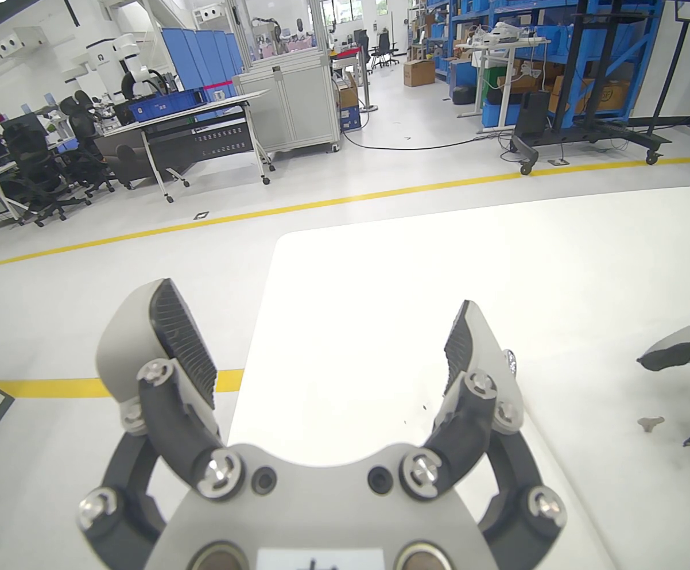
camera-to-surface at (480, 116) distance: 315 cm
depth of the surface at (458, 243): 45 cm
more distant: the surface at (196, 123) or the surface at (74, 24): the surface at (74, 24)
